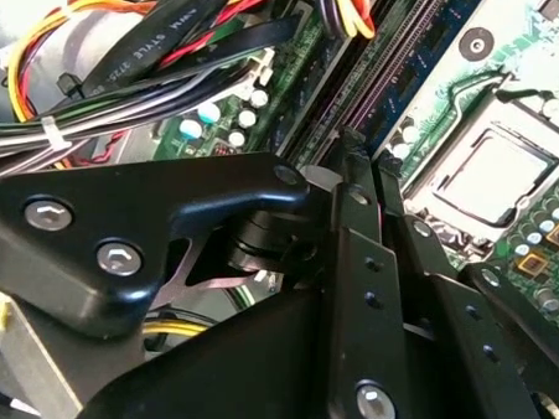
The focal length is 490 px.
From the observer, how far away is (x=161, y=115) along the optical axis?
12.4 centimetres

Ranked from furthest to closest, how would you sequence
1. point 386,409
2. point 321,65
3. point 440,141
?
point 440,141
point 321,65
point 386,409

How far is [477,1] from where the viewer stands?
0.147 meters

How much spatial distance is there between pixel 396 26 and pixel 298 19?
42 millimetres

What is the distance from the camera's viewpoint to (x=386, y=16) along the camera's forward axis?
0.156 metres

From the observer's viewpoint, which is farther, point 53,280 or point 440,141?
point 440,141

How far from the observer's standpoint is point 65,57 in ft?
0.624

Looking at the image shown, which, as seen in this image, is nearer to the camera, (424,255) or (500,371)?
(500,371)

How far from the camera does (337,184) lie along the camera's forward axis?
0.425 ft

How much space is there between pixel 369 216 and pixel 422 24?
0.077m

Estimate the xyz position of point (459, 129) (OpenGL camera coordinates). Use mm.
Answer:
(67, 30, -177)

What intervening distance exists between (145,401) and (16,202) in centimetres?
3.6

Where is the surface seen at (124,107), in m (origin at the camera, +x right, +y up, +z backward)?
(-0.036, 0.024, -0.117)

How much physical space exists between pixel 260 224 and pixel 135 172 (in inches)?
1.14

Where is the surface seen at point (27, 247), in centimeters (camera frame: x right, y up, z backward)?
(-3.4, -0.5, -6.9)

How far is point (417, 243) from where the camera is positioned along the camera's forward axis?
118mm

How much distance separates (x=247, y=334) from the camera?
2.98 inches

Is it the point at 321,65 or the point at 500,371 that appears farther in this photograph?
the point at 321,65

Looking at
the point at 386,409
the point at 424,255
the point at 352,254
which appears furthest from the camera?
the point at 424,255

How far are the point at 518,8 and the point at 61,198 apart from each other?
14.9cm

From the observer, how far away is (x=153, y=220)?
0.274 ft

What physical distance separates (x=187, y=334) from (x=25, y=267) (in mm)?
148

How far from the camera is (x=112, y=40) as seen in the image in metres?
0.185
